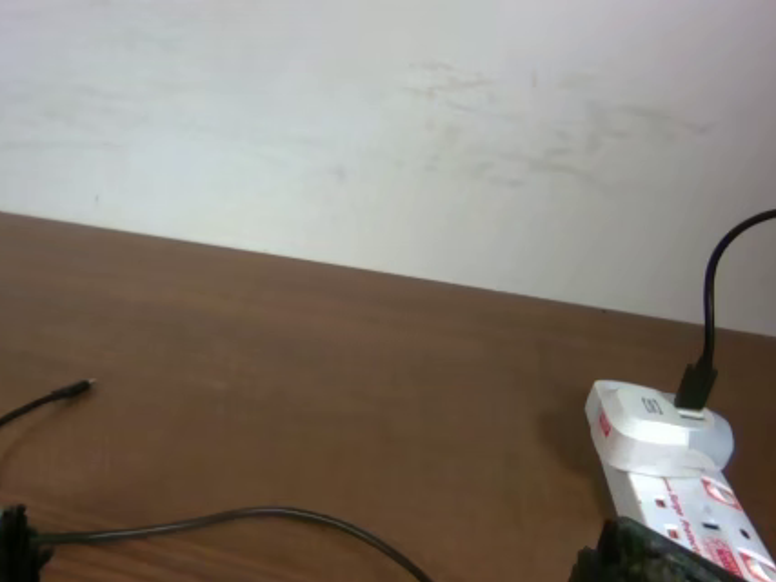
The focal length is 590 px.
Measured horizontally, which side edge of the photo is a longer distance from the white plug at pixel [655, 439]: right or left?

left

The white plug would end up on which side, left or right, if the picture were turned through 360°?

right

